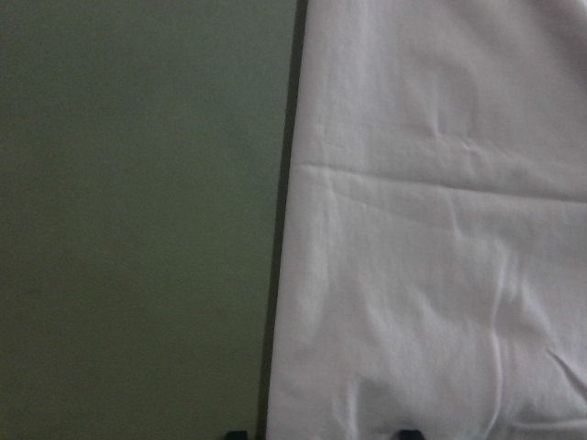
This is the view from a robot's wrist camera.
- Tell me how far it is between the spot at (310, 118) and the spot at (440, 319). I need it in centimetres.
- I'd say 9.2 cm.
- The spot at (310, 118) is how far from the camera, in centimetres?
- The camera is 16.3 cm from the spot at (310, 118).
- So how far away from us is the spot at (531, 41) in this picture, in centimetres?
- The spot at (531, 41) sits about 18.3 cm away.
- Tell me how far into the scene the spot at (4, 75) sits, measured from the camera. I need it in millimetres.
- That's 146 mm.
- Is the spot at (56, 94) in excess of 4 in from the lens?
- Yep
